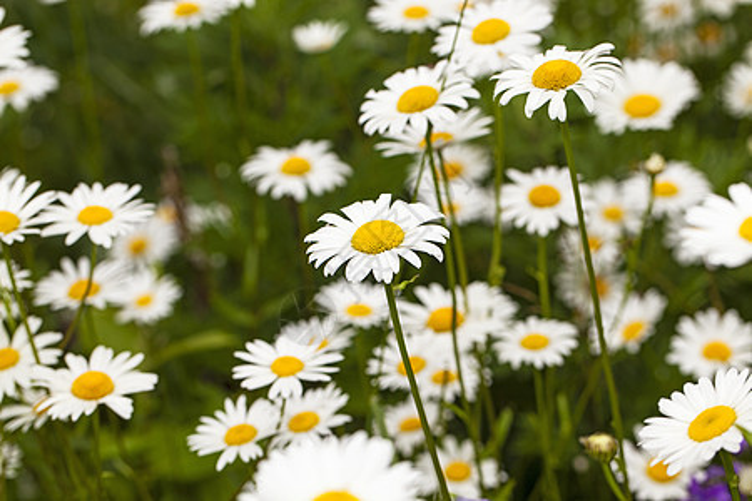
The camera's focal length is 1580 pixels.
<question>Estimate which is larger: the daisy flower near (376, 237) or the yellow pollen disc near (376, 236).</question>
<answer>the daisy flower</answer>
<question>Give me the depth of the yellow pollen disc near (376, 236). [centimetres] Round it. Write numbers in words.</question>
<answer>fifty-three centimetres</answer>
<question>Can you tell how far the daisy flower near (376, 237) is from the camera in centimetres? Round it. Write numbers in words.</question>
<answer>fifty-three centimetres</answer>
